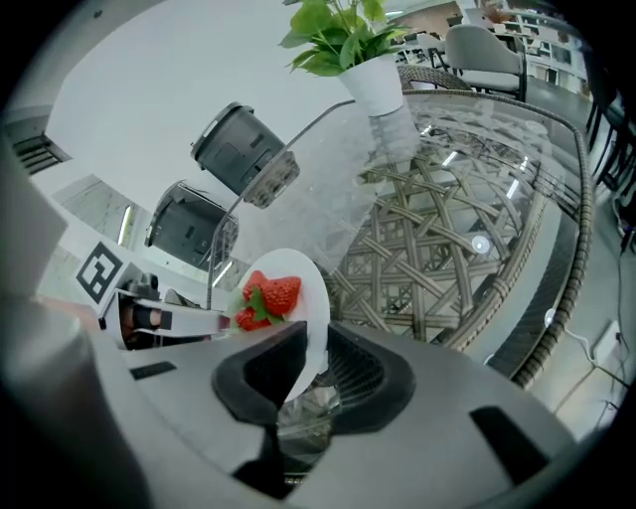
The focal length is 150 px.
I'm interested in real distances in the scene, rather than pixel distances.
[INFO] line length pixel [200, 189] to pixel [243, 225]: 1.574 metres.
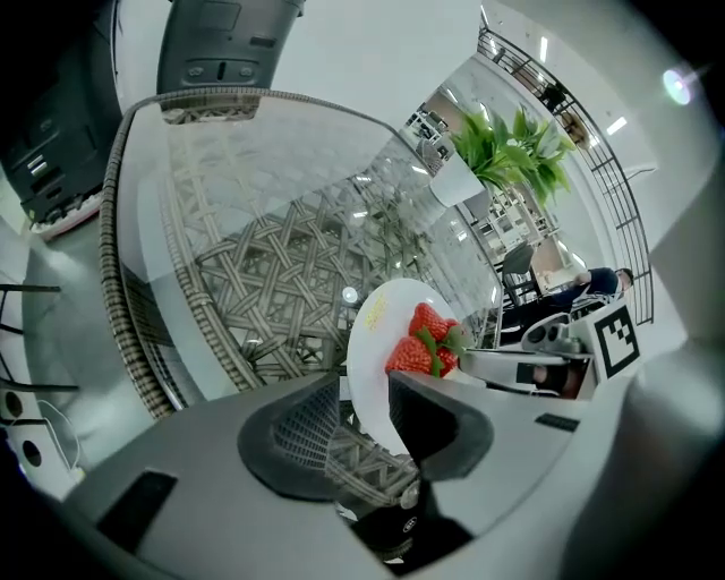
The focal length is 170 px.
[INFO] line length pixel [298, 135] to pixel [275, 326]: 0.257 metres.
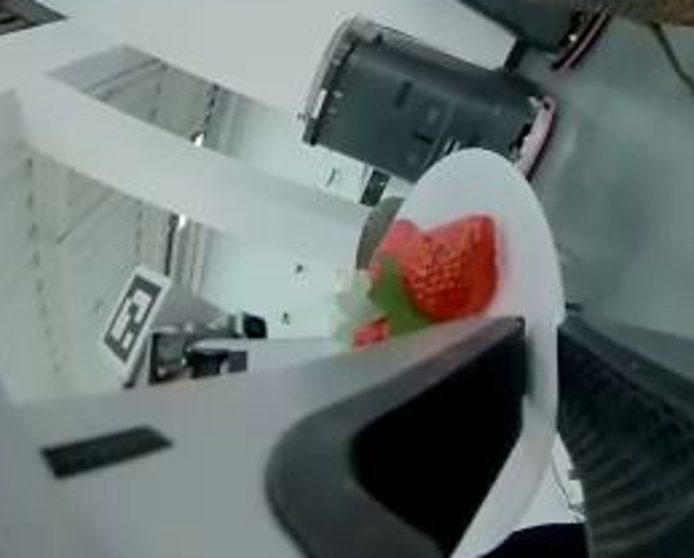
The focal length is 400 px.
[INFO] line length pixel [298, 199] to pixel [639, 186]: 1.437 metres.
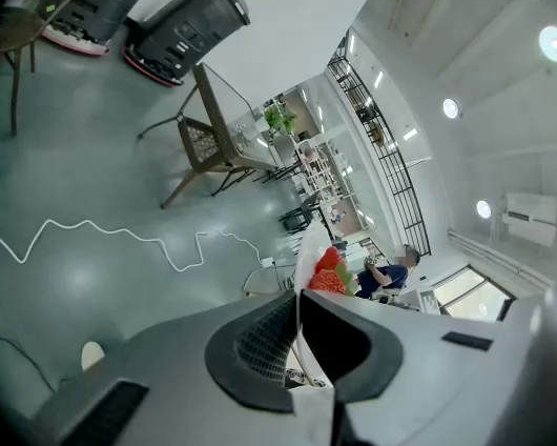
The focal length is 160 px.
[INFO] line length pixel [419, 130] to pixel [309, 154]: 4.823 metres.
